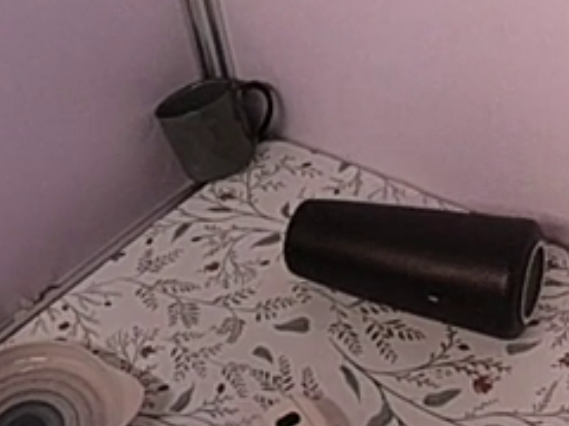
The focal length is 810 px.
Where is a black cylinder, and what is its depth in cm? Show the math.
Position in the image: (468, 270)
Opposite edges: (408, 311), (419, 209)
Size in pixels = sqrt((419 - 408)**2 + (311 - 209)**2) = 103 px
Actual size ~ 8.2 cm
Distance from the camera = focal length * actual size / size in pixels = 810 * 8.2 / 103 = 64.5 cm
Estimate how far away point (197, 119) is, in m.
0.850
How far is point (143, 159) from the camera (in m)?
0.905
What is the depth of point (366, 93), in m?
0.780
